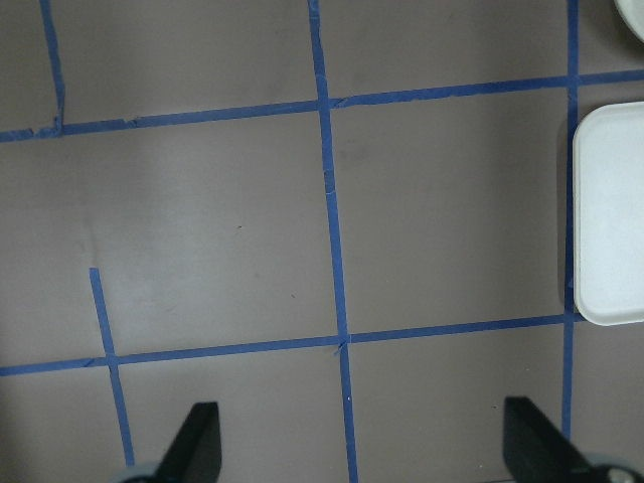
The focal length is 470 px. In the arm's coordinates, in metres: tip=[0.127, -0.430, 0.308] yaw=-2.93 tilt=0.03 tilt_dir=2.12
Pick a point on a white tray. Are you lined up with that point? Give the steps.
White tray: pixel (609, 138)
Spot straight below the gripper: (333, 254)
Gap right in the picture ≈ 0.270 m
Gap up in the picture ≈ 0.110 m
Picture right, in the arm's axes = (cos(yaw), sin(yaw)) = (cos(-2.93), sin(-2.93)) = (-0.978, -0.210)
Picture up, in the arm's axes = (-sin(yaw), cos(yaw)) = (0.210, -0.978)
Move = gap right × picture right + gap up × picture up = 0.270 × (-0.978, -0.210) + 0.110 × (0.210, -0.978) = (-0.241, -0.164) m
Target = tip + move = (0.127, -0.430) + (-0.241, -0.164) = (-0.114, -0.594) m
Length of the move = √((-0.241)² + (-0.164)²) = 0.292 m
Lined up (within 0.02 m)? 0.292 ≥ 0.02, so no
